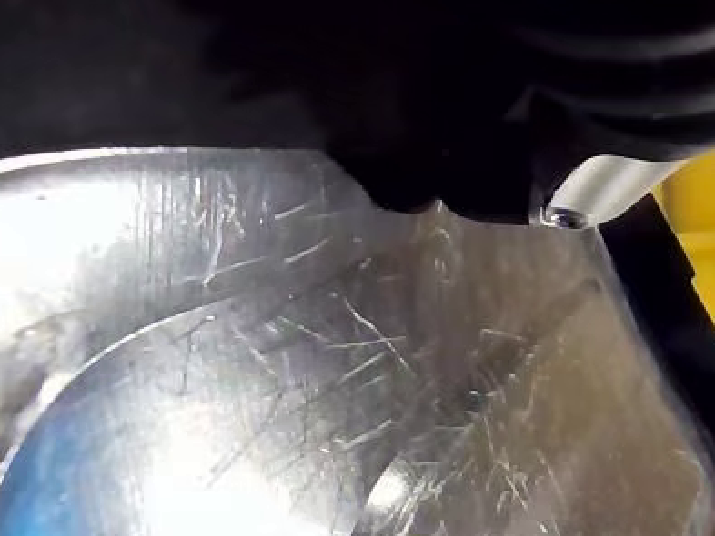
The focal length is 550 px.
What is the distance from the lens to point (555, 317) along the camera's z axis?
0.508 ft

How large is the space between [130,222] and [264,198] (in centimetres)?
2.3

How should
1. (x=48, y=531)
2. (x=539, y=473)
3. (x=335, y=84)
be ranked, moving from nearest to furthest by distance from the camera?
(x=48, y=531) < (x=335, y=84) < (x=539, y=473)

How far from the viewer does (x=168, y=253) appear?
0.306 ft

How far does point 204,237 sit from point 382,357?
0.150 ft

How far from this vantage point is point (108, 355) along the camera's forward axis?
90 mm

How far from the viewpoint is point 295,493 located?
0.096 m

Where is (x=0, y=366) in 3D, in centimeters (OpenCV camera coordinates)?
(-5.1, 1.4, 8.1)

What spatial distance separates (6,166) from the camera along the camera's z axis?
0.089m

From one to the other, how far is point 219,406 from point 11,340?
32mm

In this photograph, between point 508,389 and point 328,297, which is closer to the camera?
point 328,297

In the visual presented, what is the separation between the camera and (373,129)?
120 millimetres

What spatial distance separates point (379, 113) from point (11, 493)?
0.297ft

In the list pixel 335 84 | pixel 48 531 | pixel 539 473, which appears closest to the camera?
pixel 48 531

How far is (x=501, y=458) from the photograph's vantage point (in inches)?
5.20

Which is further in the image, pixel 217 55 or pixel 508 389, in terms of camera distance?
pixel 508 389

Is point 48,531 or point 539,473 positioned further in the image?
point 539,473

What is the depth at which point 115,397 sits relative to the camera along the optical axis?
0.290 feet

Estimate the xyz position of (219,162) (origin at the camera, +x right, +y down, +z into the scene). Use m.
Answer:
(-0.025, -0.019, 0.098)

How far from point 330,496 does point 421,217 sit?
0.235 ft

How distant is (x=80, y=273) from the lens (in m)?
0.088

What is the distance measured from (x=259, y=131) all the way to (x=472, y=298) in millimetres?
65

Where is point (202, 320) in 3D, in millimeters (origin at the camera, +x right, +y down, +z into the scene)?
(-26, 9, 95)
